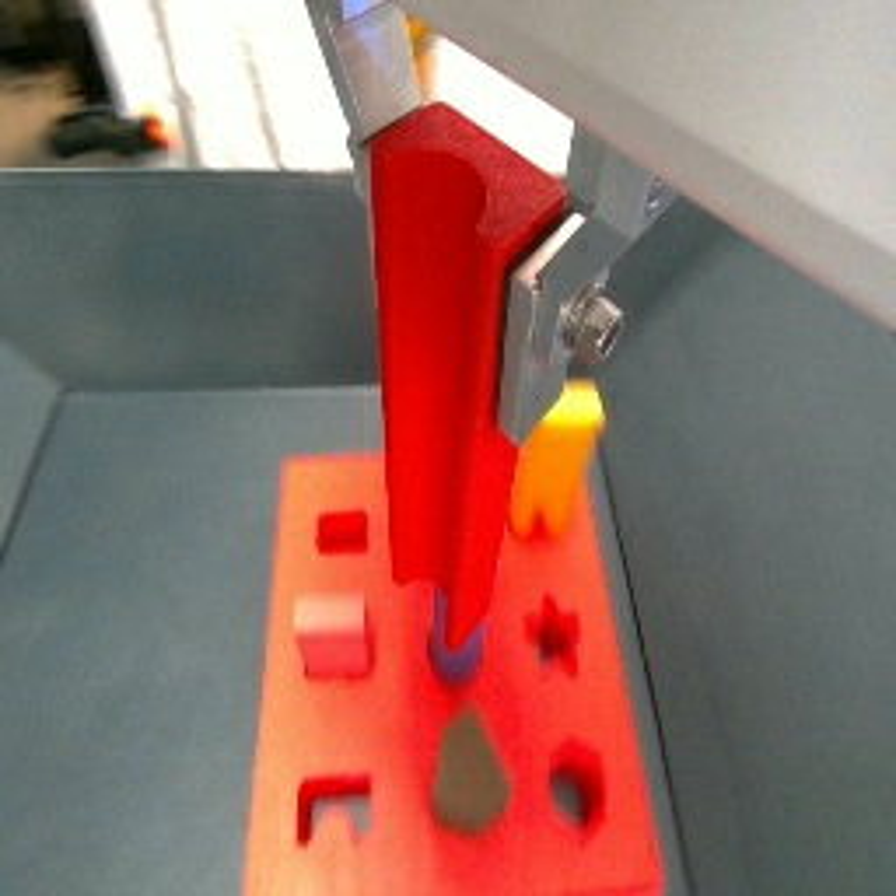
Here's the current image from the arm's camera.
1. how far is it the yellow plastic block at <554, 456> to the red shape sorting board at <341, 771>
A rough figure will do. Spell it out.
Nineteen centimetres.
